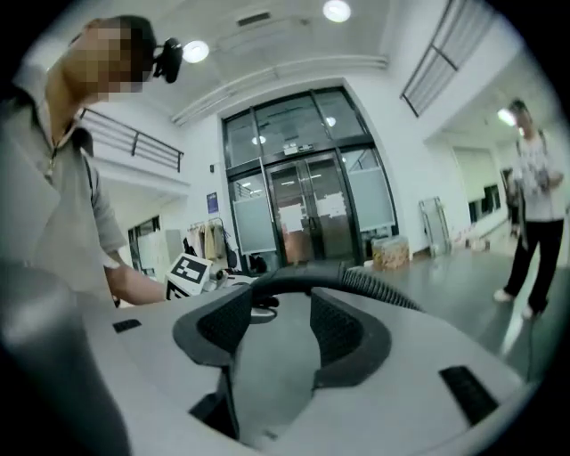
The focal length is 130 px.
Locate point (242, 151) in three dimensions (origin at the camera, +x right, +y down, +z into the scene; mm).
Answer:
(-986, -1820, 3152)

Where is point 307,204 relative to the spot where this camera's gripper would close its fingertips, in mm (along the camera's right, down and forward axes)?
(566, -451, 2715)

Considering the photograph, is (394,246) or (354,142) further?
(354,142)

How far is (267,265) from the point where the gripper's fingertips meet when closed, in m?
3.11

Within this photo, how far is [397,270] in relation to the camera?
1.89 meters

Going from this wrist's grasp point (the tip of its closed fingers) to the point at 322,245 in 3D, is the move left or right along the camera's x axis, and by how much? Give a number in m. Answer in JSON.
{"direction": "right", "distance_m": 0.886}

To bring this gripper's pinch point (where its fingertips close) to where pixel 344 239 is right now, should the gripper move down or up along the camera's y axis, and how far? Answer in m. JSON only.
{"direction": "down", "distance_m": 0.287}

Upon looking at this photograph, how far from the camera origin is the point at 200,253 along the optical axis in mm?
2405

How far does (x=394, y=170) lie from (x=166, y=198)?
5.54m

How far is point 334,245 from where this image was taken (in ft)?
8.95

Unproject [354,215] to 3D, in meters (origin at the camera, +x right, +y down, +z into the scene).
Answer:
(1.528, -0.148, 2.602)

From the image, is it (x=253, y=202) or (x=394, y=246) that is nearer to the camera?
(x=394, y=246)

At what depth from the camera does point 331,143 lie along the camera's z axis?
2.65m

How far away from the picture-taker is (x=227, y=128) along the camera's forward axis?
10.660 ft

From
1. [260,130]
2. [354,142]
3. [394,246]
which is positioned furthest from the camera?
[260,130]

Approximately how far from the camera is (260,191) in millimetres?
3018

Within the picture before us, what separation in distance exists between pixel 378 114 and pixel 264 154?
2898 millimetres

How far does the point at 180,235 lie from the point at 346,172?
4235 mm

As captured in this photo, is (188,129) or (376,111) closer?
(376,111)

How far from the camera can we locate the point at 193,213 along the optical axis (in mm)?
2885

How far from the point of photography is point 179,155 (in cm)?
291.5

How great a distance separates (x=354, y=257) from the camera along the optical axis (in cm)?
265.0

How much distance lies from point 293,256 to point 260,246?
2.546ft

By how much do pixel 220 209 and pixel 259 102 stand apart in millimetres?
3111

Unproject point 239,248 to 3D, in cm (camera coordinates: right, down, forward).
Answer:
(-99.8, 59.1, 308.7)

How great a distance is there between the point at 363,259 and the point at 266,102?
4.67 m

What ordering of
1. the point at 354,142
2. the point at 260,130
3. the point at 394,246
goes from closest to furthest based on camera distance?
the point at 394,246 → the point at 354,142 → the point at 260,130
